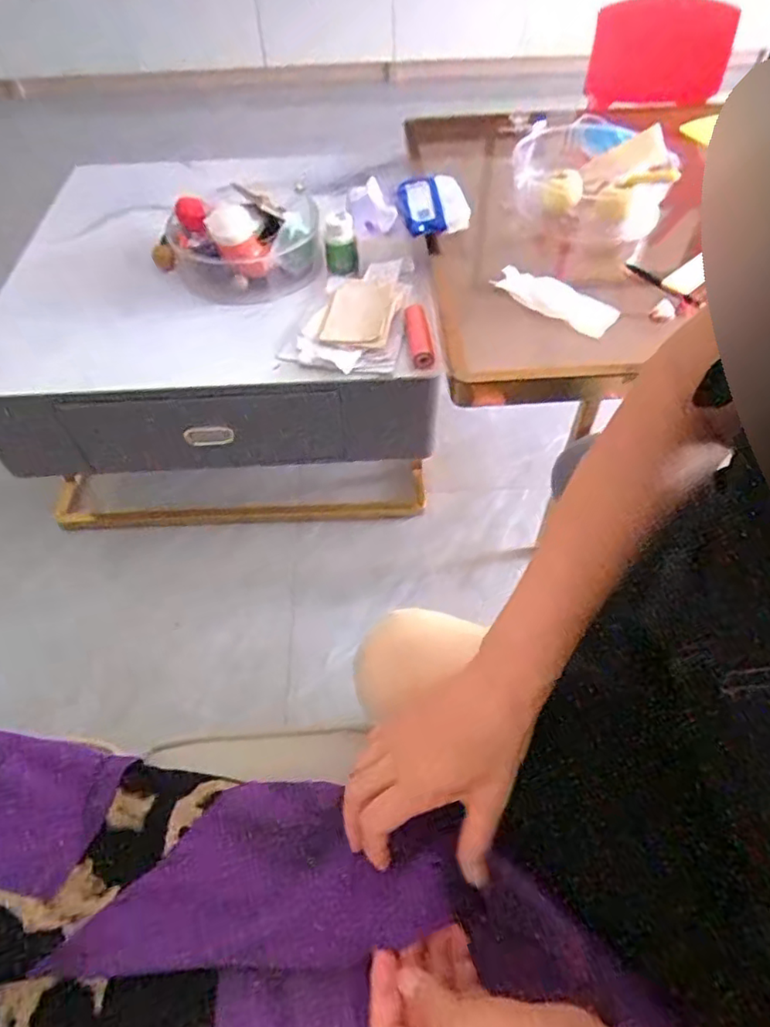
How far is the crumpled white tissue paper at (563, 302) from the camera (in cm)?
80.4
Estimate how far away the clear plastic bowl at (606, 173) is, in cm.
95.3
